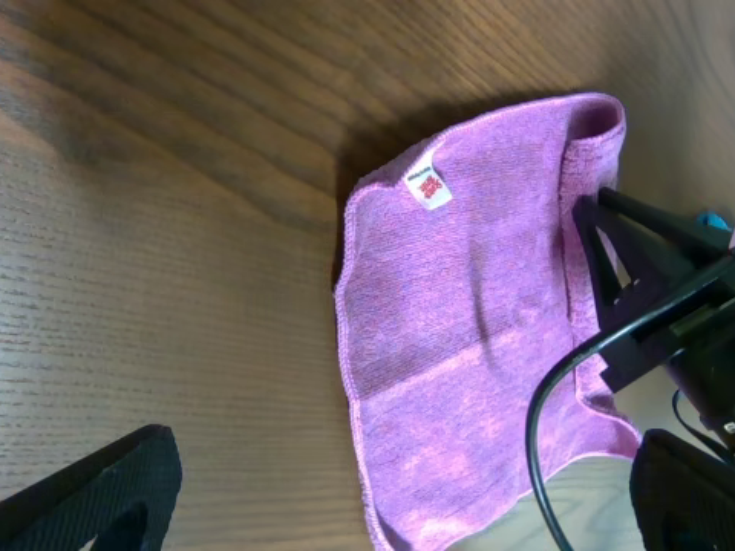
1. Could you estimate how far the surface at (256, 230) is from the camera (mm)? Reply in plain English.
Seen from the camera, the surface at (256, 230) lies at a depth of 212 millimetres.
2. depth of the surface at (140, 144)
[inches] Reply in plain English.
From where the picture was taken, the surface at (140, 144) is about 7.0 inches away.
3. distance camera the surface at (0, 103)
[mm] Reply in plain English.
Seen from the camera, the surface at (0, 103) lies at a depth of 156 millimetres.
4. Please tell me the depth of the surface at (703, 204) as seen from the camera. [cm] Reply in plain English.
The camera is separated from the surface at (703, 204) by 42.7 centimetres.
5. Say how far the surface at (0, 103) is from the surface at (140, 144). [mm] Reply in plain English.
The actual distance between the surface at (0, 103) and the surface at (140, 144) is close to 39 millimetres.
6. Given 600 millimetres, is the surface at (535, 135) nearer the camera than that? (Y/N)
Y
